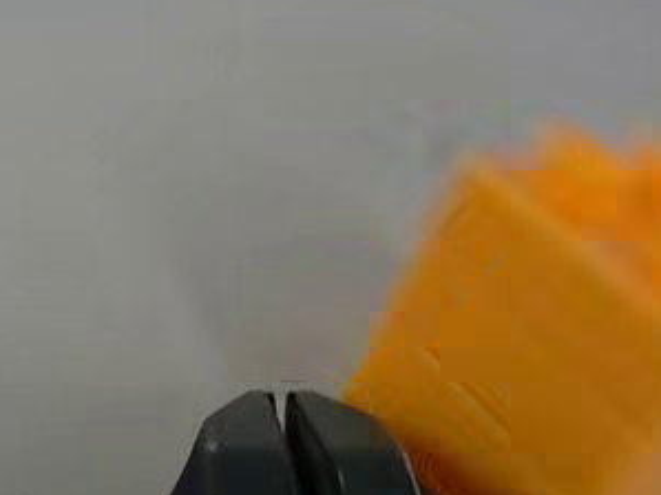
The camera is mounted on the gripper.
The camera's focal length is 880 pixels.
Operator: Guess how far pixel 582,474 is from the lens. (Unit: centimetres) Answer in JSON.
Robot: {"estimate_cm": 8.3}
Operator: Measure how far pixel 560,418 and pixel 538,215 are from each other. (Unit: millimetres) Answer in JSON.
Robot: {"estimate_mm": 20}
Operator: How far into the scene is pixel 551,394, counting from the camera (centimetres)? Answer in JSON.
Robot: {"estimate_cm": 8.5}
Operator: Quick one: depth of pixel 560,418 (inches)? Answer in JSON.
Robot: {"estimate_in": 3.3}
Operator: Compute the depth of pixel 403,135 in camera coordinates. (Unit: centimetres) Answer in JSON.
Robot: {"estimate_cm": 18.9}
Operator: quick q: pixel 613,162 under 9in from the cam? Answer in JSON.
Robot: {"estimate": true}
